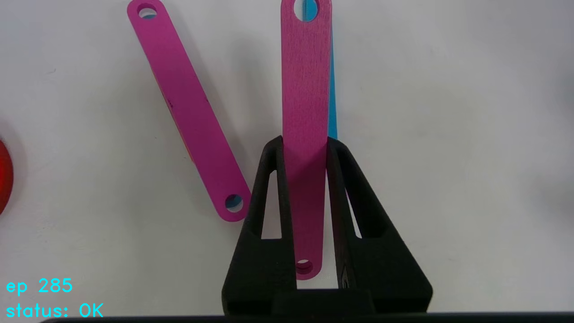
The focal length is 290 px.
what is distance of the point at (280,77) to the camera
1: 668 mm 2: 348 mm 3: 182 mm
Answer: 3: 182 mm
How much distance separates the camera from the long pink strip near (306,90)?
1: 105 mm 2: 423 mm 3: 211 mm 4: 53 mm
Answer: 1: 105 mm
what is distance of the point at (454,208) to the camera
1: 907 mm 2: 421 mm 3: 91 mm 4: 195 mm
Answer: 4: 195 mm
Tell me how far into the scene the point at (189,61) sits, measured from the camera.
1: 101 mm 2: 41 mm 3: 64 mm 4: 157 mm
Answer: 4: 157 mm
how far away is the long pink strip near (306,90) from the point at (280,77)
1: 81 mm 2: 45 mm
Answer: 1: 81 mm
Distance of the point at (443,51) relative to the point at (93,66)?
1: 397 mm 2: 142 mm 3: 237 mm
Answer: 3: 237 mm
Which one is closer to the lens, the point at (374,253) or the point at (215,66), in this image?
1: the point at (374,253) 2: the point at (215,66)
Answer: 1: the point at (374,253)
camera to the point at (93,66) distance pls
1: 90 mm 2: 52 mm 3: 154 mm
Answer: 3: 154 mm
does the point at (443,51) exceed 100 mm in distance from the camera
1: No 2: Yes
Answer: 2: Yes
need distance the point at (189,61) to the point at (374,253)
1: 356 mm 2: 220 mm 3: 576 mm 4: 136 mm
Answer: 4: 136 mm
